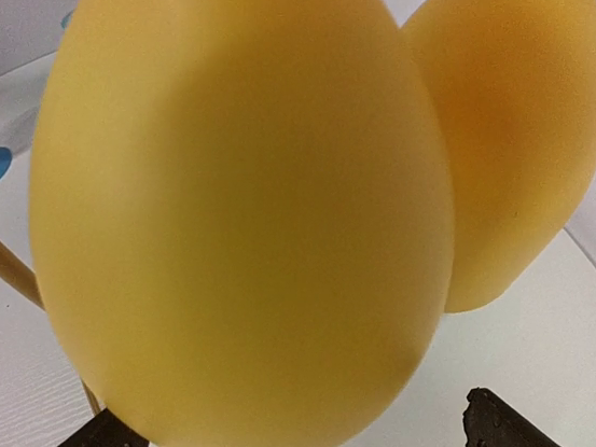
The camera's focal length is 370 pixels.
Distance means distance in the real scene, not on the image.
Measured point to point, the spot at pixel [536, 291] and the spot at pixel [585, 280] are 8.6 centimeters apart.
Measured from the camera, the spot at pixel [15, 80] is 46.7 centimeters away.
The range from the camera to the spot at pixel [545, 259] is 34.4 centimeters.
The spot at pixel [87, 396] sits deeper in the scene than the spot at pixel [530, 436], by 17.6 centimeters.
The Euclidean distance from the spot at pixel [23, 7] to the spot at pixel [545, 259] measures 83.1 centimeters.
